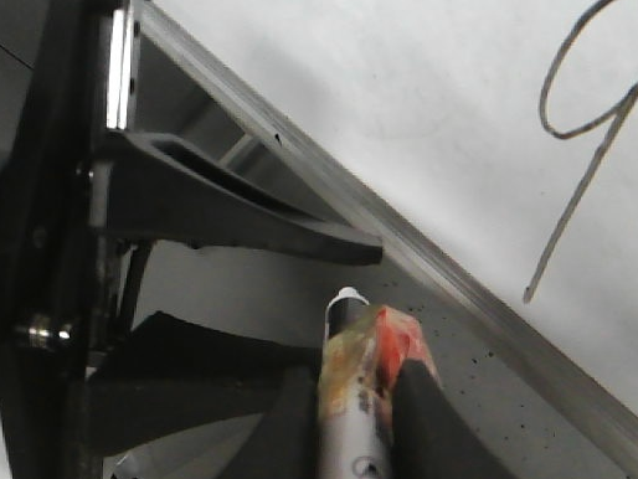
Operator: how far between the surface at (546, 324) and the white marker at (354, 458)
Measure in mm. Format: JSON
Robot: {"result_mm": 150}
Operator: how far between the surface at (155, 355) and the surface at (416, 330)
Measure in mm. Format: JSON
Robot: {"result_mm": 72}
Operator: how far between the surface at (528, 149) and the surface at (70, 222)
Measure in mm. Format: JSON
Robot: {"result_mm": 139}
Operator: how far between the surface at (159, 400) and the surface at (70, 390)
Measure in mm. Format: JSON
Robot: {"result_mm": 27}
